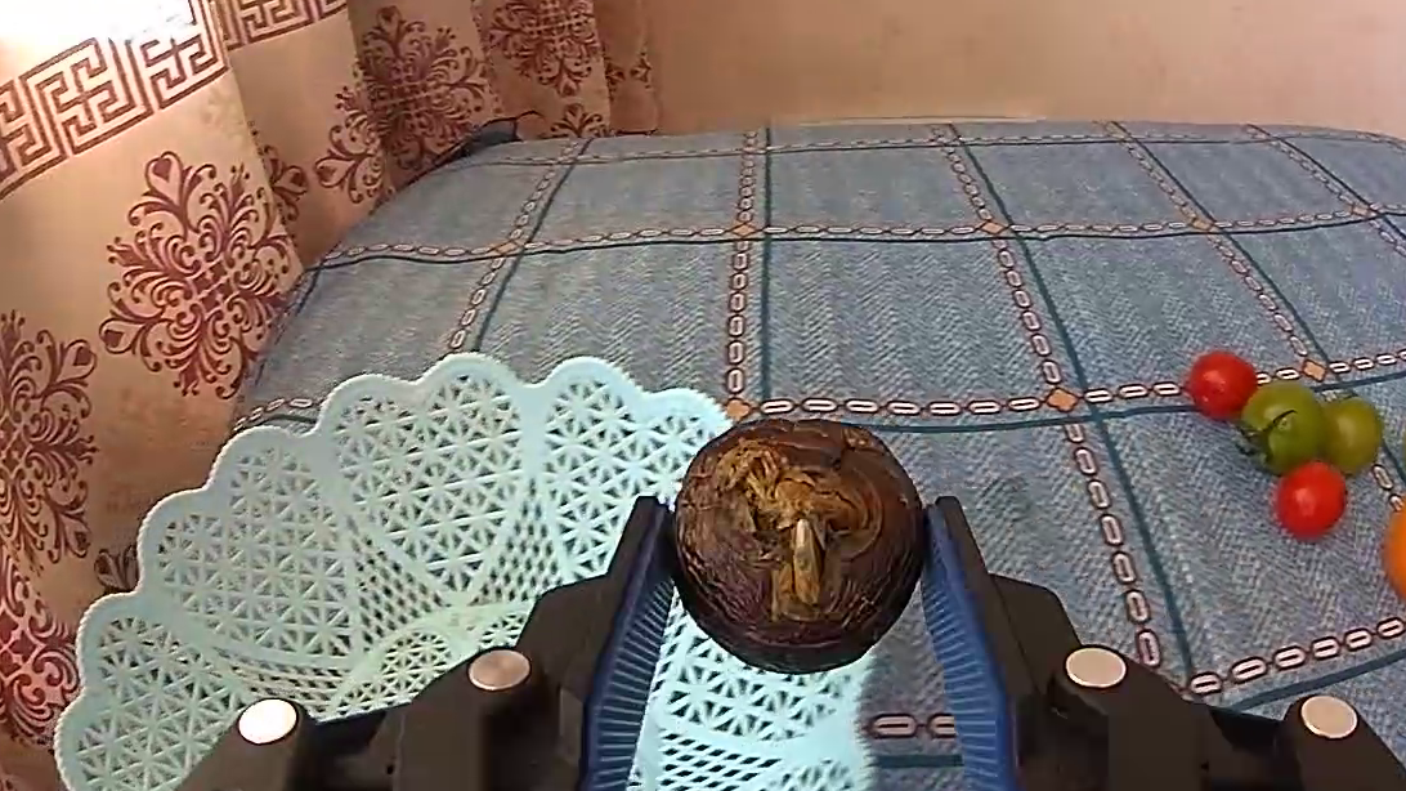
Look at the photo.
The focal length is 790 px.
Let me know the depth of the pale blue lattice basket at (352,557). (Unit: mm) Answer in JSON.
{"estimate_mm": 219}

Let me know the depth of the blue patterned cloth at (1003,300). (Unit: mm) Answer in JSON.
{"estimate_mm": 347}

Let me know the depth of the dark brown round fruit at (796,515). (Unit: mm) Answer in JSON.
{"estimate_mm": 105}

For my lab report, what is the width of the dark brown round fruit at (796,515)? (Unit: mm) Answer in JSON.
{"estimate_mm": 35}

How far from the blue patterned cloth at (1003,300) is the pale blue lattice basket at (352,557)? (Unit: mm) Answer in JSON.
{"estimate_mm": 282}

